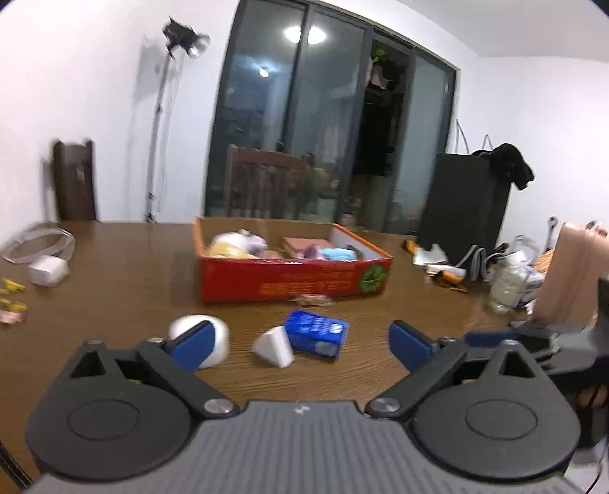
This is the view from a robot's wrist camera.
Prompt: Taking the camera as the origin, where is the white wedge? Express it as x, y, z in mm along x right, y down, z forward.
Response: (-30, 98, 294)

